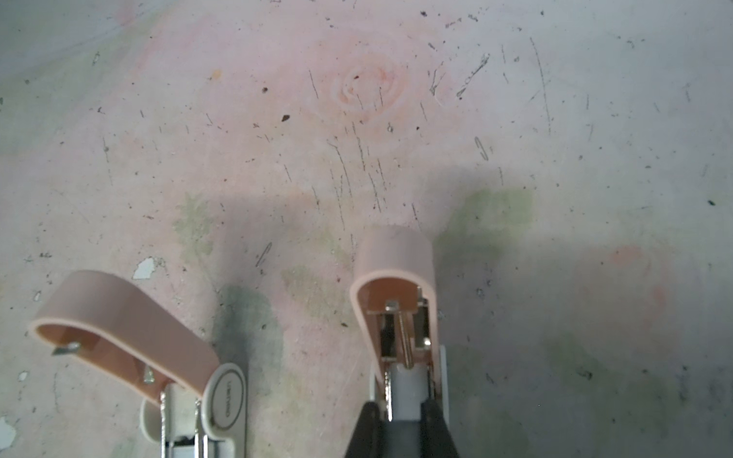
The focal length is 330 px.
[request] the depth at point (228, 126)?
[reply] Roughly 7.3 inches.
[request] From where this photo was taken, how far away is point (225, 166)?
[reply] The depth is 7.1 inches.
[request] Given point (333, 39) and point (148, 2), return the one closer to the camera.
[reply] Point (333, 39) is in front.
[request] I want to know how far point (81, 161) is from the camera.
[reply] 7.9 inches, roughly.
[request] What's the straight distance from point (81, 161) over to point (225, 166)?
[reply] Close to 3.5 inches.
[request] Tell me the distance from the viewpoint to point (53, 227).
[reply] Point (53, 227) sits about 7.6 inches away.
